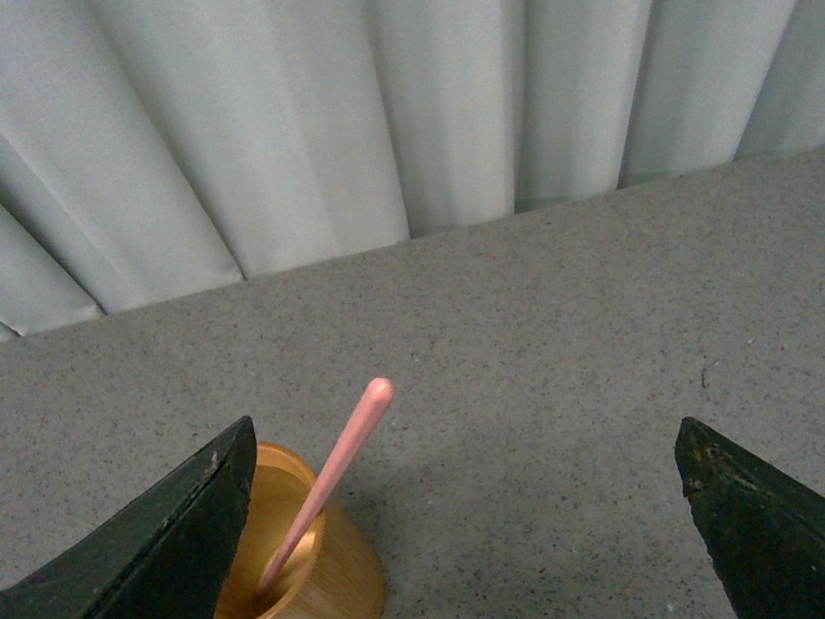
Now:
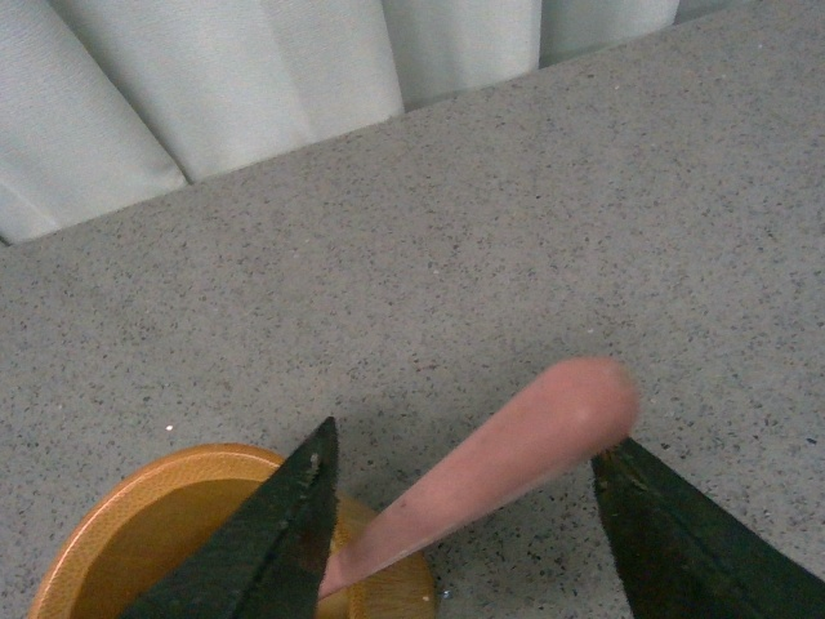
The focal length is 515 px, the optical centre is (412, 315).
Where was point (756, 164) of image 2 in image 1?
[659, 298]
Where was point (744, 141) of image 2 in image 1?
[653, 280]
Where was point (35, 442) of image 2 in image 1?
[110, 460]
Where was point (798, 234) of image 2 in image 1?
[682, 352]
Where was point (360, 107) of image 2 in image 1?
[375, 234]
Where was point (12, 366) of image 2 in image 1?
[99, 403]
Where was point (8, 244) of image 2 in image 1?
[106, 313]
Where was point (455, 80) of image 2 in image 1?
[450, 217]
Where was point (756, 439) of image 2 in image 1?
[629, 498]
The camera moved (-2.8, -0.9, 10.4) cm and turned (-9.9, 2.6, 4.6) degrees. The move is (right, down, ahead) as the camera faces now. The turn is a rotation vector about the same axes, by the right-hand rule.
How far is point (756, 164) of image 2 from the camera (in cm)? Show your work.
Match in image 1: (659, 298)
Lens distortion: small
Without the rotation = (659, 298) rotated by (9.9, -2.6, -4.6) degrees = (631, 190)
Parallax in x = 631 − 756 = -125 px
Pixels from centre = 631 − 412 = 219 px
Depth = (focal length × move right − pixels from centre × move ahead) / parallax = (515 × (-2.8) − 219 × 10.4) / (-125) = (-1442 − 2277.6) / (-125) = -3719.6 / (-125) = 29.8 cm
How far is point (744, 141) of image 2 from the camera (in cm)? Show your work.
Match in image 1: (653, 280)
Lens distortion: small
Without the rotation = (653, 280) rotated by (9.9, -2.6, -4.6) degrees = (625, 172)
Parallax in x = 625 − 744 = -119 px
Pixels from centre = 625 − 412 = 213 px
Depth = (focal length × move right − pixels from centre × move ahead) / parallax = (515 × (-2.8) − 213 × 10.4) / (-119) = (-1442 − 2215.2) / (-119) = -3657.2 / (-119) = 30.7 cm
